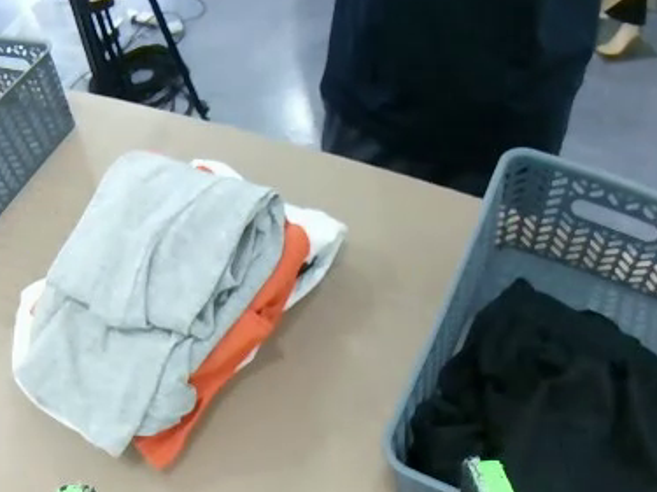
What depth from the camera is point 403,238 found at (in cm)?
64.0

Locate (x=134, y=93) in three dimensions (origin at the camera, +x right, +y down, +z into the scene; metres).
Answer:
(-0.695, -0.565, 2.208)

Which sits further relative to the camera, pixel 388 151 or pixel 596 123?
pixel 596 123

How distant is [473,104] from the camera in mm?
742

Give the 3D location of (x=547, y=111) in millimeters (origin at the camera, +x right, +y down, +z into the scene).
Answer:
(267, -170, 744)

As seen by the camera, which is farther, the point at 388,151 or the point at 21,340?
the point at 388,151

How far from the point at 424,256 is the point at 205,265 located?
23.5cm

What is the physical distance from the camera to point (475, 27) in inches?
25.98

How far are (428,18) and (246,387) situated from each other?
0.439 meters

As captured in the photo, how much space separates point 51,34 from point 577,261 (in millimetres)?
2482

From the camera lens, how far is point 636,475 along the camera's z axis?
0.410m

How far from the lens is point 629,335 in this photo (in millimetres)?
501

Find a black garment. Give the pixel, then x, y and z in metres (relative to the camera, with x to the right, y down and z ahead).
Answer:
(549, 398), at (0.169, 0.112, 0.457)

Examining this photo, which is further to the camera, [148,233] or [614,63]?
[614,63]

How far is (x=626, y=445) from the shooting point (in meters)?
0.428

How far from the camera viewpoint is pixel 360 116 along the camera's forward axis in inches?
33.23

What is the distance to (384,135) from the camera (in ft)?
2.776

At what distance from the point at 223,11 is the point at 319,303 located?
7.247 ft
